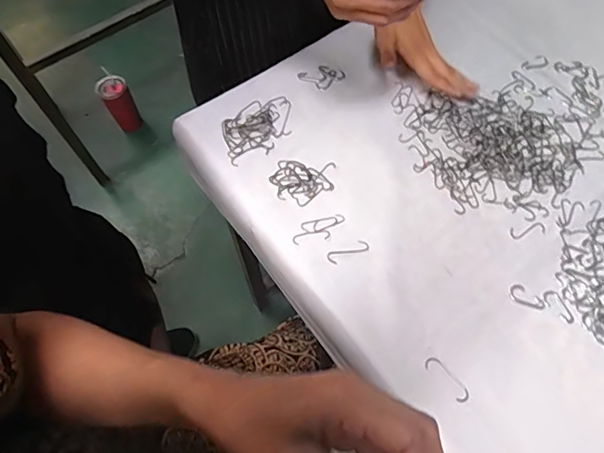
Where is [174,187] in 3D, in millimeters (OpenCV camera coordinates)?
(-407, -123, 1517)

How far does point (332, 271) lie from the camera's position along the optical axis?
505mm

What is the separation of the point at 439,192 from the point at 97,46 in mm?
1178

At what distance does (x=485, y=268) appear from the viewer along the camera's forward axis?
50.8cm

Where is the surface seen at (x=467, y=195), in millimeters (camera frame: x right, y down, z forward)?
(190, -35, 546)

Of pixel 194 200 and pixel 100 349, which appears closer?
pixel 100 349

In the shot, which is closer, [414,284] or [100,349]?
[100,349]

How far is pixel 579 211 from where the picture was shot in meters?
0.533

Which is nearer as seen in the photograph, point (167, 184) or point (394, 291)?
point (394, 291)

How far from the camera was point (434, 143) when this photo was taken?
0.578 meters

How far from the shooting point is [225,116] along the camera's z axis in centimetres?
59.1

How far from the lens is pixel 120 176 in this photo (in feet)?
4.835

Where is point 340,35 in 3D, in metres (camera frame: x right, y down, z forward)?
(0.053, -0.265, 0.662)

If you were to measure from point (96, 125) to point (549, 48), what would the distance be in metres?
1.321

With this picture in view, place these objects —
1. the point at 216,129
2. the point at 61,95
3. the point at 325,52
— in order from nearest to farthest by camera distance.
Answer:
1. the point at 216,129
2. the point at 325,52
3. the point at 61,95

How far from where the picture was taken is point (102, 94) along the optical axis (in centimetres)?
139.9

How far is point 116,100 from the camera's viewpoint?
4.618ft

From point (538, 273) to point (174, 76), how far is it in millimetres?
1333

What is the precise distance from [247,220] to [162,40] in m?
1.108

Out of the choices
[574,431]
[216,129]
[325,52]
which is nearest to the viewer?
[574,431]

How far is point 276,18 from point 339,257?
0.321m

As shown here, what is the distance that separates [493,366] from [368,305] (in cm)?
13.3

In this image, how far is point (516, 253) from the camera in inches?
20.21
